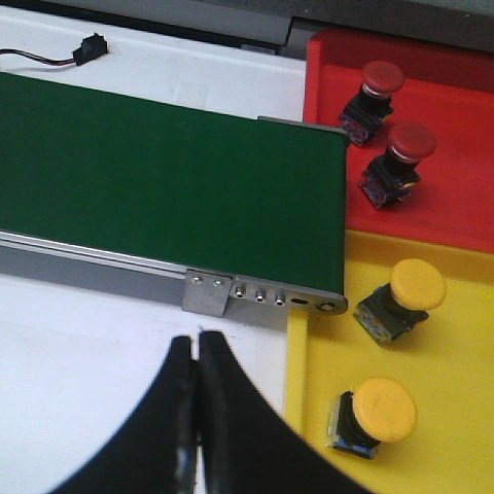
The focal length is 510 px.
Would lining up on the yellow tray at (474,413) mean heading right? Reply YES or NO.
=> YES.
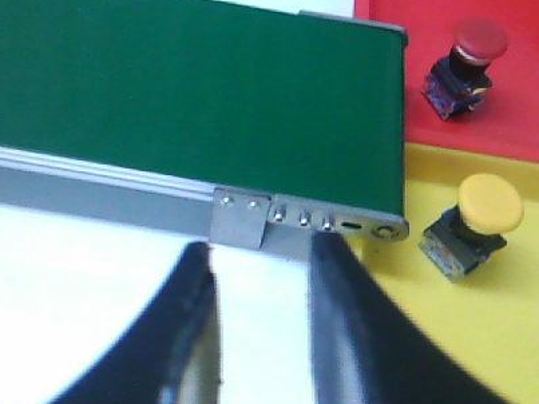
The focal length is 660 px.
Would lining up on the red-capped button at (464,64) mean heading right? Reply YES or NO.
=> YES.
